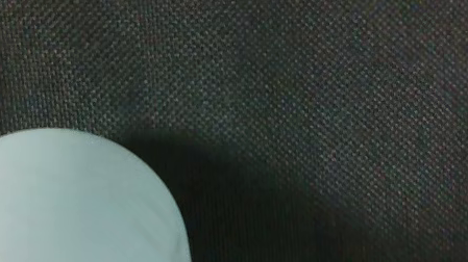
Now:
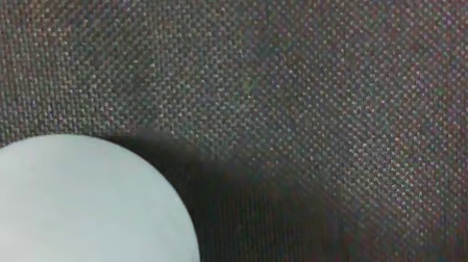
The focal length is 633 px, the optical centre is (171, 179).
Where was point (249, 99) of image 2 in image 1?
[231, 110]
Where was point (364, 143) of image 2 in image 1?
[333, 150]
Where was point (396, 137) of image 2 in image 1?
[361, 144]
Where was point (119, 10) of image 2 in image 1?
[116, 34]
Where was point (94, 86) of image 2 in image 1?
[94, 100]
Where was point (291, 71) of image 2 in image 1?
[267, 86]
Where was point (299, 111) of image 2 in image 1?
[275, 121]
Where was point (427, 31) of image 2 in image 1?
[386, 50]
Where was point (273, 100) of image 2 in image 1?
[252, 111]
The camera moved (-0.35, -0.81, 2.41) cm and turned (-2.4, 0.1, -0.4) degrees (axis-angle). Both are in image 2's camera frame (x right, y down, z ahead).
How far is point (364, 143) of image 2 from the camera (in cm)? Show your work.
Match in image 1: (333, 150)
Lens distortion: small
Corrected for the turn = (333, 150) rotated by (2.4, -0.1, 0.4) degrees = (333, 125)
Shift in x = 333 - 364 = -31 px
Pixels from centre = 333 - 171 = 162 px
Depth = (focal length * move right - pixels from centre * move ahead) / shift = (633 * (-0.35) - 162 * 2.41) / (-31) = (-221.55 - 390.42) / (-31) = -611.97 / (-31) = 19.7 cm
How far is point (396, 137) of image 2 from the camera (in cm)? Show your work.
Match in image 1: (361, 144)
Lens distortion: small
Corrected for the turn = (361, 144) rotated by (2.4, -0.1, 0.4) degrees = (361, 119)
Shift in x = 361 - 396 = -35 px
Pixels from centre = 361 - 171 = 190 px
Depth = (focal length * move right - pixels from centre * move ahead) / shift = (633 * (-0.35) - 190 * 2.41) / (-35) = (-221.55 - 457.9) / (-35) = -679.45 / (-35) = 19.4 cm
